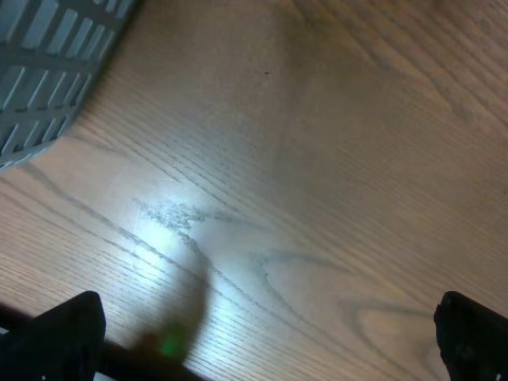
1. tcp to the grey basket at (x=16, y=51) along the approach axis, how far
9.9 cm
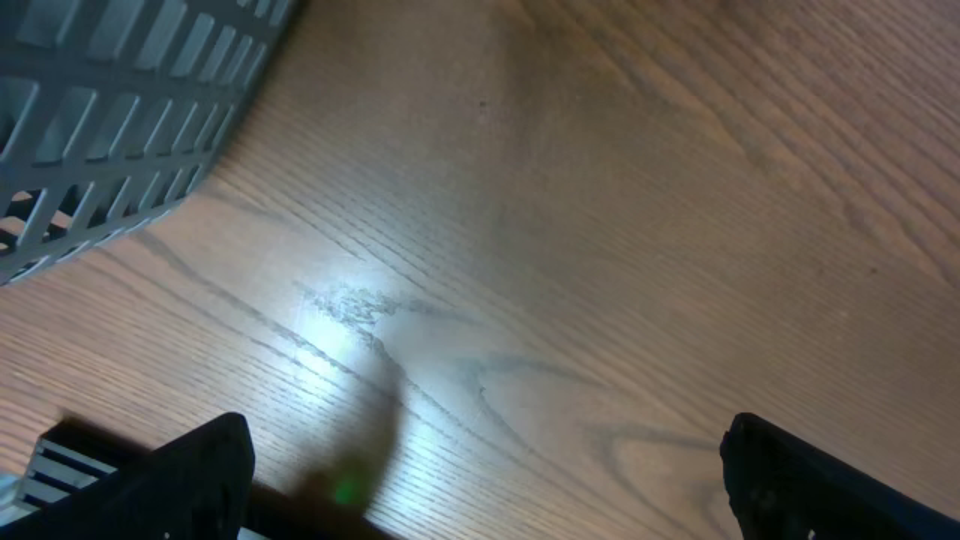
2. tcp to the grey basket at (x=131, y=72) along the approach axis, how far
10.0 cm
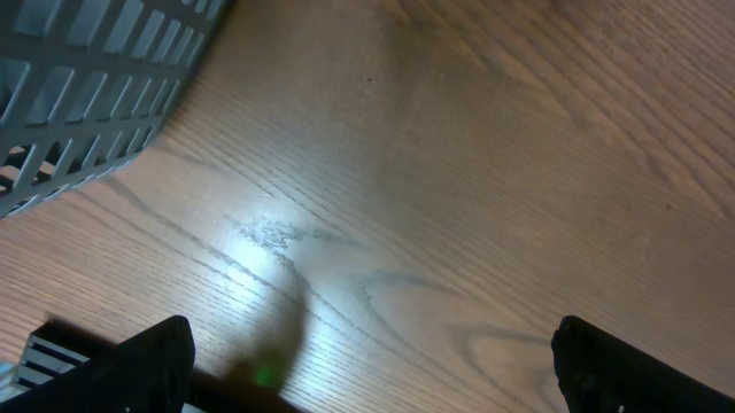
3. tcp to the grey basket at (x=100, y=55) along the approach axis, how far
10.0 cm
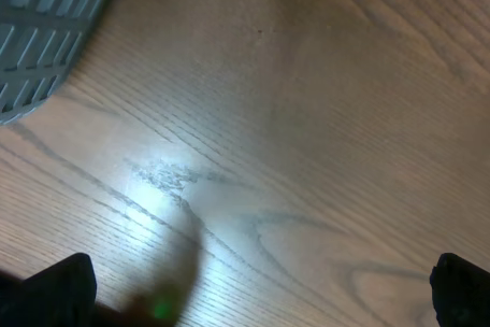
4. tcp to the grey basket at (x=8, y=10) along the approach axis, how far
10.1 cm
